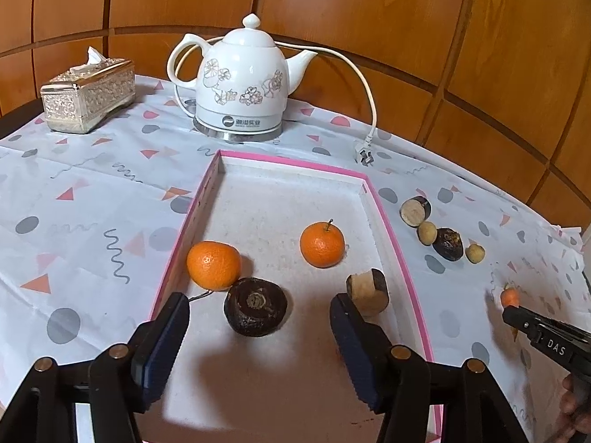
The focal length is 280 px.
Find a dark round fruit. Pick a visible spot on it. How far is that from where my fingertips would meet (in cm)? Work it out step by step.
Where the fingertips would meet: pixel (258, 294), depth ~ 13.1 cm
Dark round fruit: pixel (254, 306), depth ~ 17.4 cm
Ahead = object depth - fingertip depth = 17.4 - 13.1 = 4.3 cm
Right of the fingertips ~ -0.2 cm
Down from the fingertips ~ 1.9 cm
Straight-line distance = sqrt(ahead**2 + right**2 + down**2) = sqrt(4.3**2 + (-0.2)**2 + 1.9**2) = 4.7 cm
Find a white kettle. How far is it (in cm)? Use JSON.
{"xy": [244, 82], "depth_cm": 35.0}
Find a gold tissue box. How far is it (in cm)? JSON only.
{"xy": [83, 94], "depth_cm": 34.6}
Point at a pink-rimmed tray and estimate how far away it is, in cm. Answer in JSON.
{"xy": [274, 399], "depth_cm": 14.8}
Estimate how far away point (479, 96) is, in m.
0.37
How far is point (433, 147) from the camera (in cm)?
48.0
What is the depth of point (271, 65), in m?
0.35
